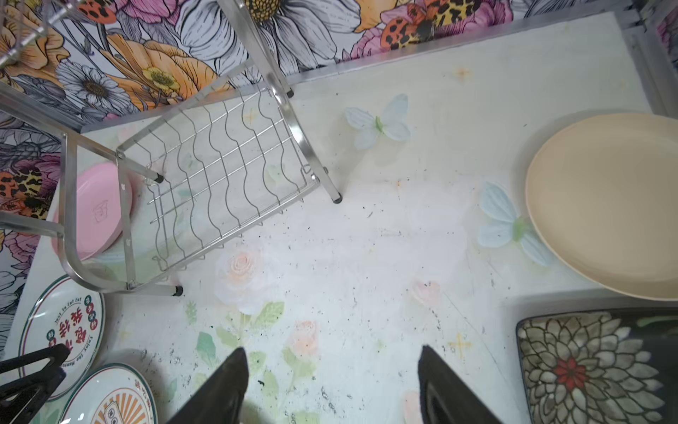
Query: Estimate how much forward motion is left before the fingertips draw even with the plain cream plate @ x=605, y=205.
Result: 7.4 inches
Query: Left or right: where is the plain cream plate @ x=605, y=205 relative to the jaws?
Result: right
